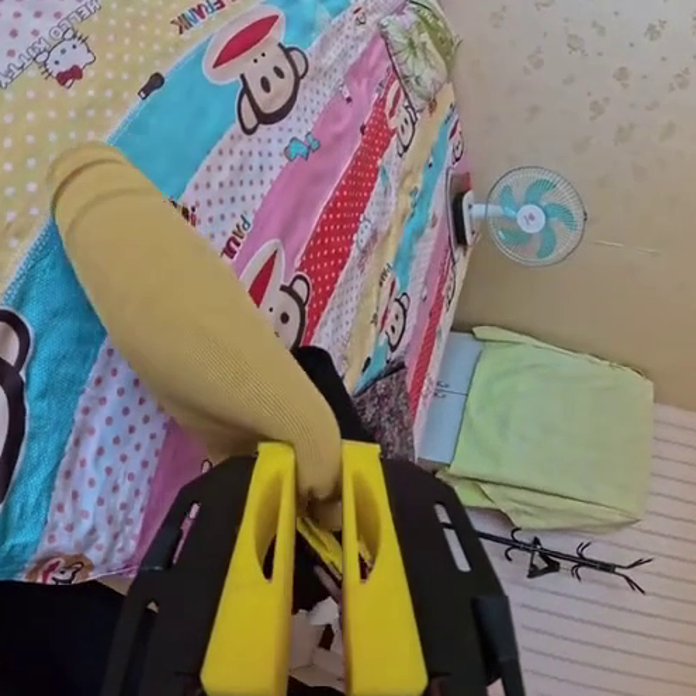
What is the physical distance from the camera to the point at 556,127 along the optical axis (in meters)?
1.265

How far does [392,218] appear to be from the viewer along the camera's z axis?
0.932m

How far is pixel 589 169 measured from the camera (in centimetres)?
133.6

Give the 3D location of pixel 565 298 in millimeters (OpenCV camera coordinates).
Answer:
(1133, -304, 1939)

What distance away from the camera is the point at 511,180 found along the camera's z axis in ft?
4.474

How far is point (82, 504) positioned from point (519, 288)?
7.005 ft

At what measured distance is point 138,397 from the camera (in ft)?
1.152

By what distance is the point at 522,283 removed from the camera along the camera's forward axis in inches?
78.41

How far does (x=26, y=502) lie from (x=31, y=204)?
0.804 feet

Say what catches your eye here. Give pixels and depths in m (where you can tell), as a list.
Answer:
- fan [525, 215]: 1.339 m
- yellow long sleeve [180, 314]
- green-covered stand [546, 425]: 1.978 m

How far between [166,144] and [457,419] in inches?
78.89

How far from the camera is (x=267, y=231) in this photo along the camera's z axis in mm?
551

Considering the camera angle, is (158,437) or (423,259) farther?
(423,259)

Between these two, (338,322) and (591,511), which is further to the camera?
(591,511)

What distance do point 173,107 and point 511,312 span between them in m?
2.140

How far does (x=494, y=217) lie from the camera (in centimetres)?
142.0

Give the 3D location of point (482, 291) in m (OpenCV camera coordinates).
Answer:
(0.742, -0.331, 2.162)

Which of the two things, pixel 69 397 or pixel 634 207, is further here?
pixel 634 207
